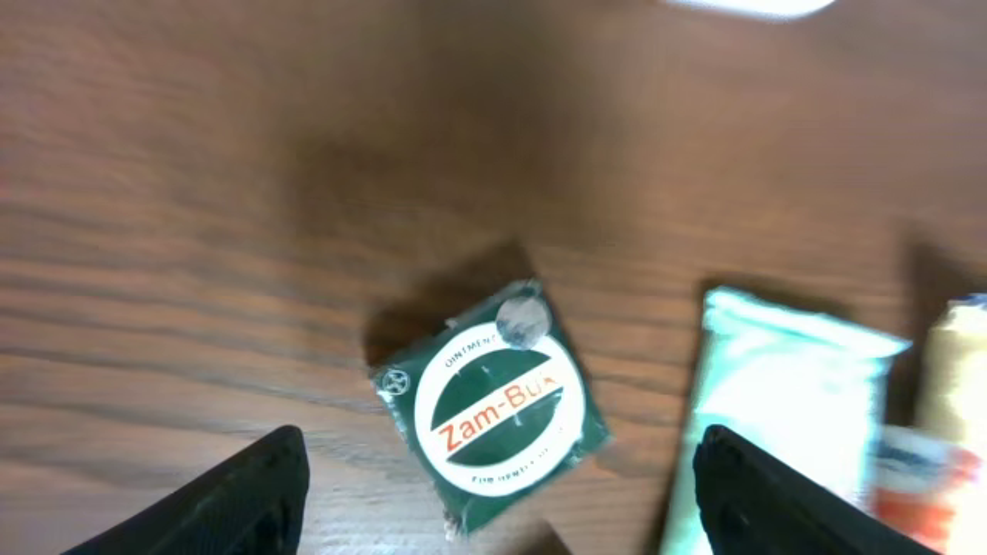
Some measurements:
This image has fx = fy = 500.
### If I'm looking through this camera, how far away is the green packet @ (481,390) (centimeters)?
16.1 cm

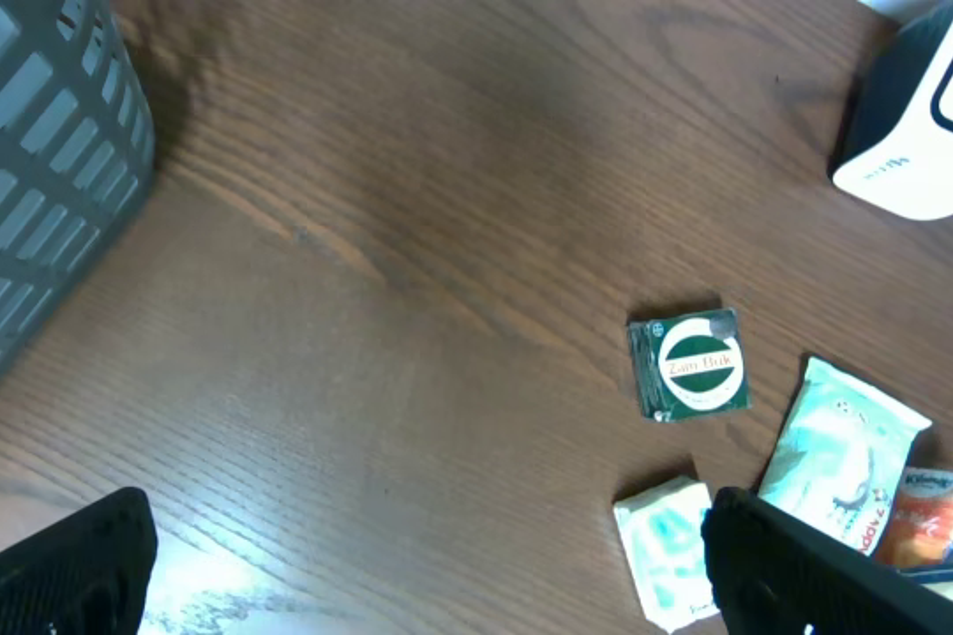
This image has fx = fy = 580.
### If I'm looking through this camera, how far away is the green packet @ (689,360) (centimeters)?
34.4 cm

